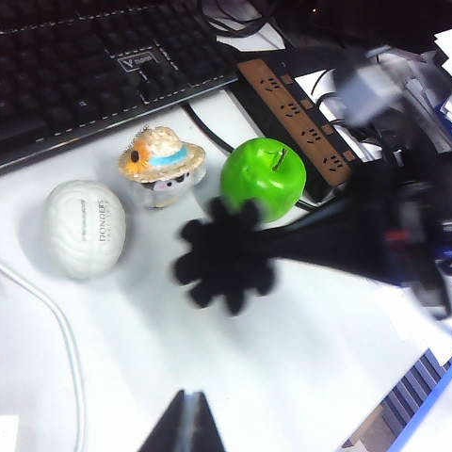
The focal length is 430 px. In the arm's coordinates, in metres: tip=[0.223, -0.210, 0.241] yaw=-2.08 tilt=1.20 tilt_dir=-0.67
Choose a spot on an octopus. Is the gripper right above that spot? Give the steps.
Octopus: pixel (222, 256)
Where the gripper would land: below the picture
Error right in the picture ≈ 0.057 m
Error up in the picture ≈ 0.134 m
Picture right, in the arm's axes = (cos(yaw), sin(yaw)) = (cos(-2.08), sin(-2.08)) = (-0.487, -0.873)
Picture up, in the arm's axes = (-sin(yaw), cos(yaw)) = (0.873, -0.487)
Move = error right · picture right + error up · picture up = 0.057 · (-0.487, -0.873) + 0.134 · (0.873, -0.487) = (0.089, -0.115) m
New position = tip + move = (0.223, -0.210) + (0.089, -0.115) = (0.312, -0.325) m
Length of the move = √(0.089² + (-0.115)²) = 0.145 m
Lined up (within 0.02 m)? 0.145 ≥ 0.02, so no
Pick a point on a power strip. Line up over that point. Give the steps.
Power strip: pixel (299, 122)
Where the gripper would land: below the picture
Error right in the picture ≈ 0.162 m
Error up in the picture ≈ 0.378 m
Picture right, in the arm's axes = (cos(yaw), sin(yaw)) = (cos(-2.08), sin(-2.08)) = (-0.487, -0.873)
Picture up, in the arm's axes = (-sin(yaw), cos(yaw)) = (0.873, -0.487)
Move = error right · picture right + error up · picture up = 0.162 · (-0.487, -0.873) + 0.378 · (0.873, -0.487) = (0.251, -0.326) m
New position = tip + move = (0.223, -0.210) + (0.251, -0.326) = (0.474, -0.536) m
Length of the move = √(0.251² + (-0.326)²) = 0.411 m
Lined up already (within 0.02 m)? 0.411 ≥ 0.02, so no
